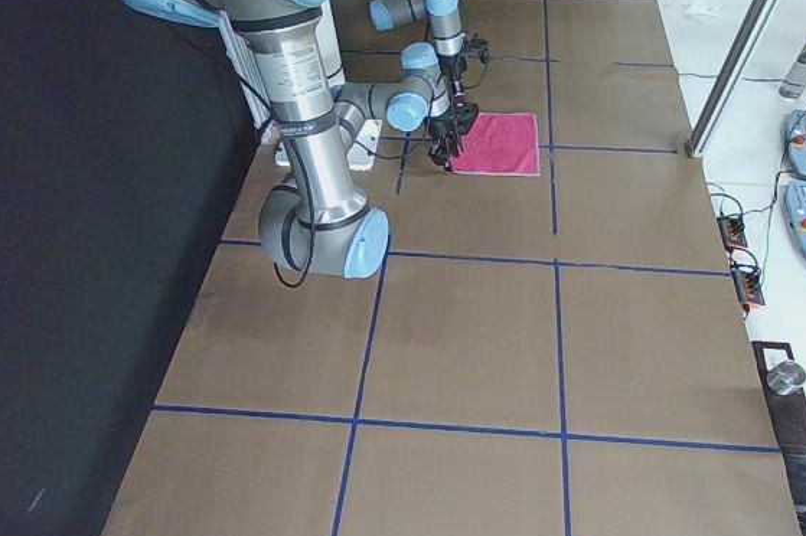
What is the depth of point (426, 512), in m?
0.93
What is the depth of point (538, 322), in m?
1.15
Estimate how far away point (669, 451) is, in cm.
98.8
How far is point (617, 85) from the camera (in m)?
1.62
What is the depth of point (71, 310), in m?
0.92
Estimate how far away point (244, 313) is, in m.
1.15
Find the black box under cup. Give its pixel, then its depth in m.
(793, 425), 1.052 m
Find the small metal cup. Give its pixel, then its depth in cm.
(785, 378), 108.1 cm
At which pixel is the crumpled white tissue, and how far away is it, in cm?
(701, 7), 203.8 cm
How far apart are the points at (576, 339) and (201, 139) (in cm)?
102.9
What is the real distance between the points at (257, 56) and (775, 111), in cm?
165.9
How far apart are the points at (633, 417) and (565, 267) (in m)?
0.37
